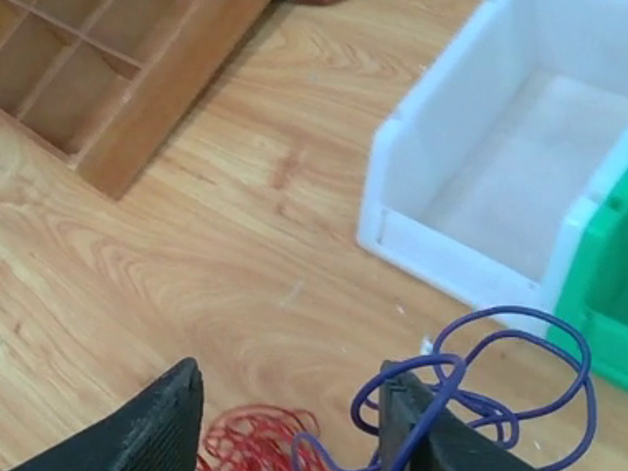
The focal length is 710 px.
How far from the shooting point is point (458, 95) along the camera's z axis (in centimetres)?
40.3

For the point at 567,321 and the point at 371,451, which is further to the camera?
the point at 371,451

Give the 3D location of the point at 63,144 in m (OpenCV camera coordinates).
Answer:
(-0.201, -0.072, 0.578)

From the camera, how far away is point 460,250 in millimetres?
363

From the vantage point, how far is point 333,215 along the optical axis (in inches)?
18.11

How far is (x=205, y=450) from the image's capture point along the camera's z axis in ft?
1.299

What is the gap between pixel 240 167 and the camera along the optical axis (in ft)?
1.672

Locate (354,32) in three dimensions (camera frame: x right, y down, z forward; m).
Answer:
(0.030, -0.150, 0.541)

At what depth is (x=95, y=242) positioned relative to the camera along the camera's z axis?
52.2 centimetres

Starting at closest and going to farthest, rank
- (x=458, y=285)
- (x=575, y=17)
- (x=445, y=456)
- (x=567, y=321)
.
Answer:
(x=445, y=456) → (x=567, y=321) → (x=458, y=285) → (x=575, y=17)

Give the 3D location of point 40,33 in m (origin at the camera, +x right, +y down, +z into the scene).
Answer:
(-0.232, -0.170, 0.616)

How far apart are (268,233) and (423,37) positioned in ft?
0.595

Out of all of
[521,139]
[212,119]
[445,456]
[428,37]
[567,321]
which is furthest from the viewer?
[212,119]

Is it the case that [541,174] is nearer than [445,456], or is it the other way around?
[445,456]

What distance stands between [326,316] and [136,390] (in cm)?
13.1

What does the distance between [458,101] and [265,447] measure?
220mm

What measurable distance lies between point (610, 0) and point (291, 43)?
0.819 ft

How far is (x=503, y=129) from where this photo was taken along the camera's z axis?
44.5 cm

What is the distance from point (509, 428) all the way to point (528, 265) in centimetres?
9.4

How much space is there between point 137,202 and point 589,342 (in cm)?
33.7

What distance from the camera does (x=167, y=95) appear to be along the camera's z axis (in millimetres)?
527

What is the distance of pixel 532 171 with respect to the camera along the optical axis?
1.393 ft

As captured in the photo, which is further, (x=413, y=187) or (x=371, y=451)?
(x=413, y=187)
